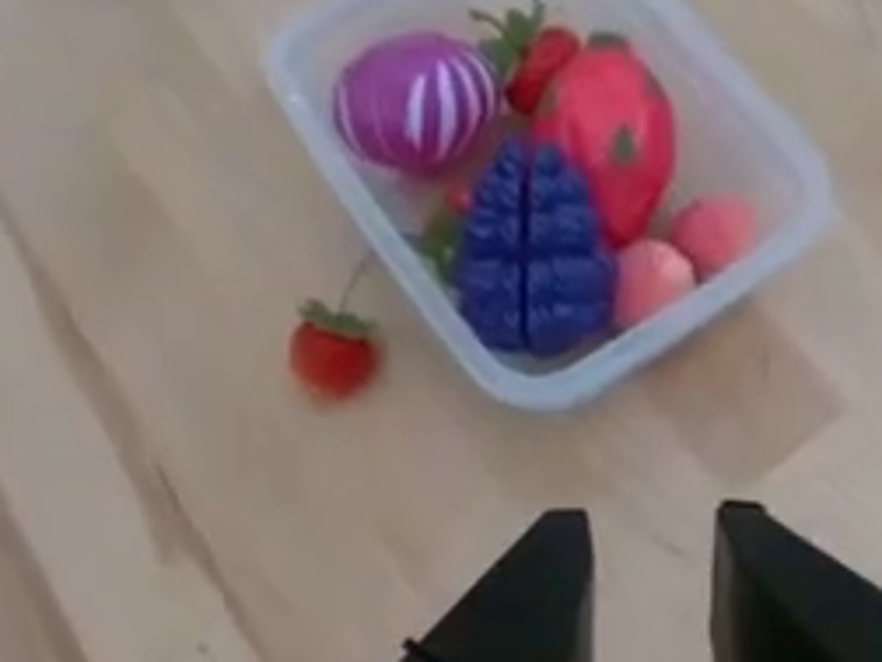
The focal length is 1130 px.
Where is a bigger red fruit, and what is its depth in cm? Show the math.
Pixel: (607, 106)
Edge pixels: (565, 64), (660, 199)
Size in the image = sqrt((660 - 565)**2 + (199 - 64)**2) = 165 px
Actual size ~ 5.3 cm
Depth = focal length * actual size / size in the image = 1130 * 5.3 / 165 = 36.3 cm
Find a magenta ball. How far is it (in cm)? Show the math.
Pixel: (418, 96)
Edge pixels: (365, 50), (464, 149)
Size in the image = sqrt((464 - 365)**2 + (149 - 50)**2) = 140 px
Actual size ~ 4.6 cm
Depth = focal length * actual size / size in the image = 1130 * 4.6 / 140 = 37.1 cm
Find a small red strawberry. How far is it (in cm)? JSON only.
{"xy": [526, 50], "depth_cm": 38.6}
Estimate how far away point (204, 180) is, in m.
0.416
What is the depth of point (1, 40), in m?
0.458
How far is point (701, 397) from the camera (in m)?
0.359
